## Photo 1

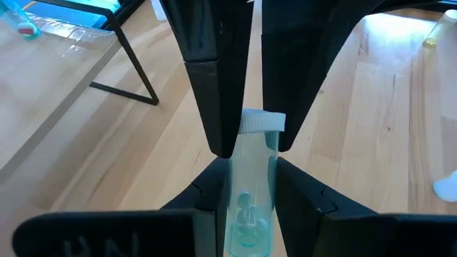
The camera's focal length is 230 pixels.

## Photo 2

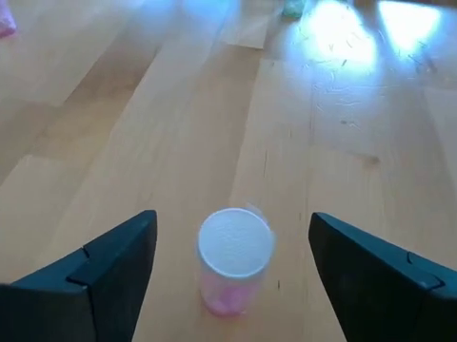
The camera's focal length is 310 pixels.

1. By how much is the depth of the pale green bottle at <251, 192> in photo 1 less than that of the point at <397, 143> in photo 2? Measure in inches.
5.5 inches
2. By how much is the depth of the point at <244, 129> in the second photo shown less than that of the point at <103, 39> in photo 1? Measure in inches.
2.5 inches
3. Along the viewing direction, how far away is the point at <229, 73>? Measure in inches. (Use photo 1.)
2.9 inches
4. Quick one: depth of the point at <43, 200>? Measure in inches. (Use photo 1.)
13.4 inches
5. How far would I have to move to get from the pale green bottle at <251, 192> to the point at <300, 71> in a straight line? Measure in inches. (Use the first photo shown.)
2.0 inches
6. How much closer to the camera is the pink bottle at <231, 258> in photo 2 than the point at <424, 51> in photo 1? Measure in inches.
14.0 inches
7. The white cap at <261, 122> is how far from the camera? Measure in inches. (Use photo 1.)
3.4 inches
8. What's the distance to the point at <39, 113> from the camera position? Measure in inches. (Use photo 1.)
9.3 inches
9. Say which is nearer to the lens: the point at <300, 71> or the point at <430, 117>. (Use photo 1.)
the point at <300, 71>
